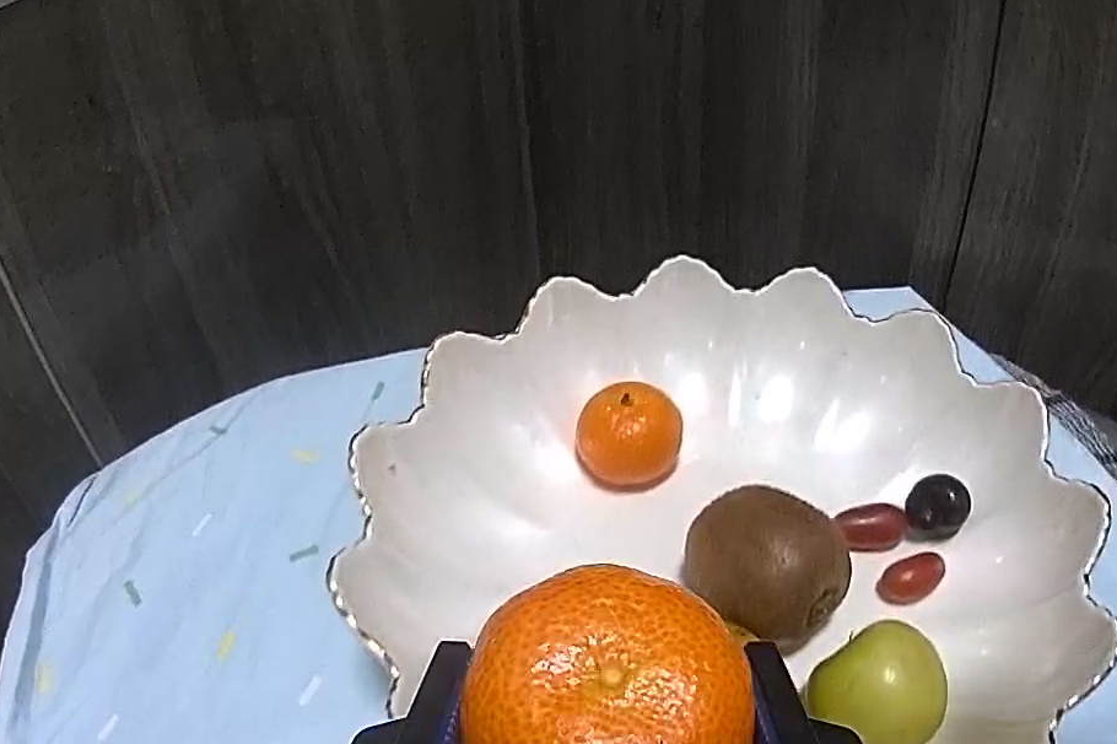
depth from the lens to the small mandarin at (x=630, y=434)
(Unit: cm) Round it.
32 centimetres

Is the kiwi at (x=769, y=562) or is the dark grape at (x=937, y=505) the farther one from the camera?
the dark grape

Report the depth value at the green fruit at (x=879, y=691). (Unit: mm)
217 millimetres

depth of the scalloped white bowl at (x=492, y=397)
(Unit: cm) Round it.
32 centimetres

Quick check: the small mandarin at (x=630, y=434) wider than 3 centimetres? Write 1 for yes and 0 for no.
1

